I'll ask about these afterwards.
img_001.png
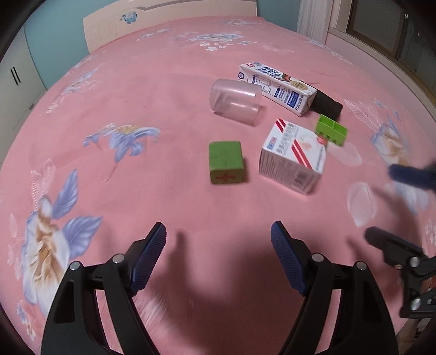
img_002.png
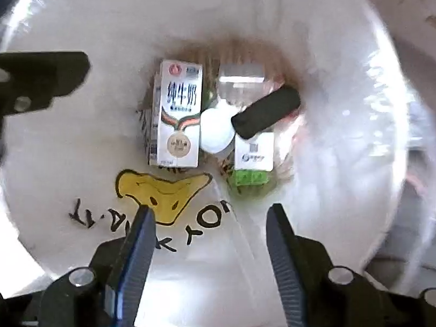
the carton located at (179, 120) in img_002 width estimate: 5.7cm
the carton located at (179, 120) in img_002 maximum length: 12.5cm
